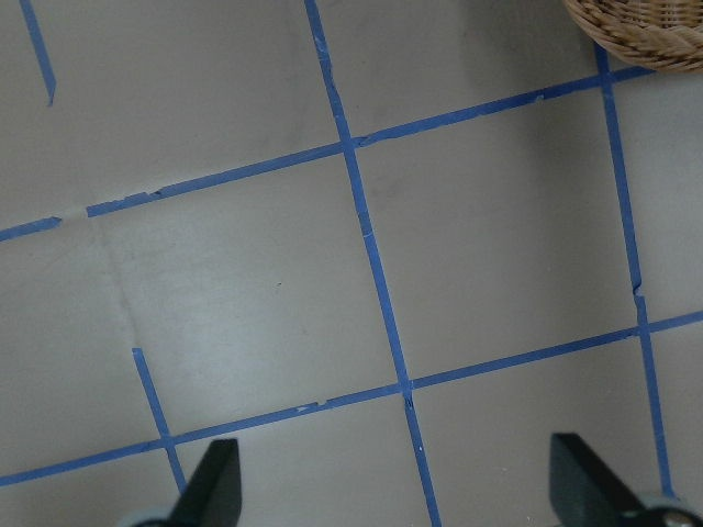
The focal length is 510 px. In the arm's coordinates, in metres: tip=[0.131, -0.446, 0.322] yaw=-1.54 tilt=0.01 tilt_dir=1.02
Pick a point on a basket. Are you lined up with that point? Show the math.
Basket: at (650, 33)
Where the gripper would land: (369, 287)
Offset right in the picture ≈ 0.235 m
Offset up in the picture ≈ 0.214 m
Picture right, in the arm's axes = (cos(yaw), sin(yaw)) = (cos(-1.54), sin(-1.54)) = (0.031, -1.000)
Picture up, in the arm's axes = (-sin(yaw), cos(yaw)) = (1.000, 0.031)
Move = offset right · picture right + offset up · picture up = 0.235 · (0.031, -1.000) + 0.214 · (1.000, 0.031) = (0.221, -0.228) m
New position = tip + move = (0.131, -0.446) + (0.221, -0.228) = (0.352, -0.674) m
Length of the move = √(0.221² + (-0.228)²) = 0.318 m
Lined up (within 0.02 m)? 0.318 ≥ 0.02, so no
